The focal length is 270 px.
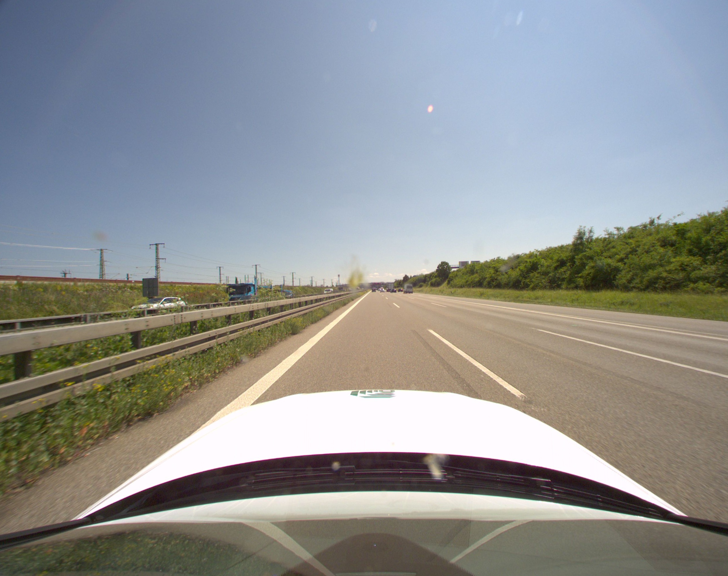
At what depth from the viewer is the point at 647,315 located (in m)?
13.4

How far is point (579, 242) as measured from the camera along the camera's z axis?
29723mm

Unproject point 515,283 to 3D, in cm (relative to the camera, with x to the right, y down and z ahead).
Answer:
(2253, -42, 4192)

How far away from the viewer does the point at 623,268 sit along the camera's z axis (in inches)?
976

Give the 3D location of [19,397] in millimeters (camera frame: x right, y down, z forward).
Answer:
(-3187, 999, 2481)

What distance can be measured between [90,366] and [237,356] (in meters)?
2.73

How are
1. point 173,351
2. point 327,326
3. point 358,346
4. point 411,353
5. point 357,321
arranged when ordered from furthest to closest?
point 357,321 → point 327,326 → point 358,346 → point 411,353 → point 173,351

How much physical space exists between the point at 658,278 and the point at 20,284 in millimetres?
54360

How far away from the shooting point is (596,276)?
1035 inches

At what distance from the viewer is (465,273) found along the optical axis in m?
71.4

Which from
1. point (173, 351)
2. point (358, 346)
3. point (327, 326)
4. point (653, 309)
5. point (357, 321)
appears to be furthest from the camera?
point (653, 309)

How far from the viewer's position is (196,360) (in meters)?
4.72

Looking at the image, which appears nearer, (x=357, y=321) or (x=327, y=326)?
(x=327, y=326)

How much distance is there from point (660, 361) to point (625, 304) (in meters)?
18.0

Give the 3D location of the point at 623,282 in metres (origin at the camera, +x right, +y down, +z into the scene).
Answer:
(20.74, -0.30, 22.22)

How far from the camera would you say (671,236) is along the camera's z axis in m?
23.4

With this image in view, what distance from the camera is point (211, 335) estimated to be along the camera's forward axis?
17.8 ft

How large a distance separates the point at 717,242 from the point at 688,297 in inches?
269

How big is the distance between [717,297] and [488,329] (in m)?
15.3

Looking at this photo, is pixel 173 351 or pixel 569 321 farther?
pixel 569 321

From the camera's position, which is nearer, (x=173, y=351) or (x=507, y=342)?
(x=173, y=351)

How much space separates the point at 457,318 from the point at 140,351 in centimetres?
1205

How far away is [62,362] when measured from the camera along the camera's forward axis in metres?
3.00
